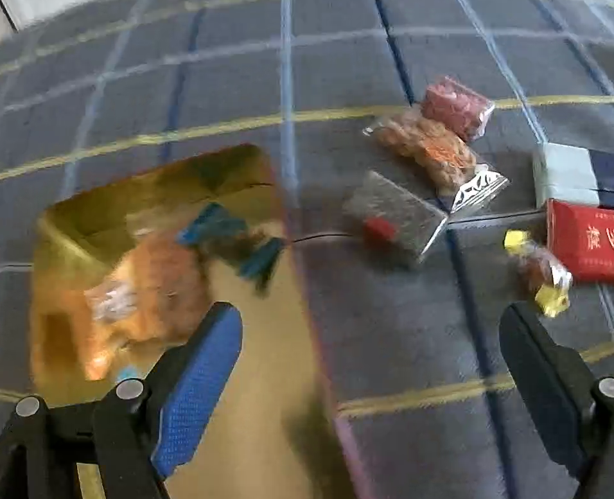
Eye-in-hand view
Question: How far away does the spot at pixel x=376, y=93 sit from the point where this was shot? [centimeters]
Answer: Roughly 30.9 cm.

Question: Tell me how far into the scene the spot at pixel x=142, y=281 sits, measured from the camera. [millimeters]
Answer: Roughly 232 mm.

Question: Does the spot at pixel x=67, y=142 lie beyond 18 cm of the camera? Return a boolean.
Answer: true

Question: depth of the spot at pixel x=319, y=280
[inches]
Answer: I'd say 9.7 in.

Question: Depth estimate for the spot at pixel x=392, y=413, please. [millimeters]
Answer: That's 209 mm.

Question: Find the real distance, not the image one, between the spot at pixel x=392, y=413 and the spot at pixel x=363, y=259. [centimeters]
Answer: It's about 9.7 cm.

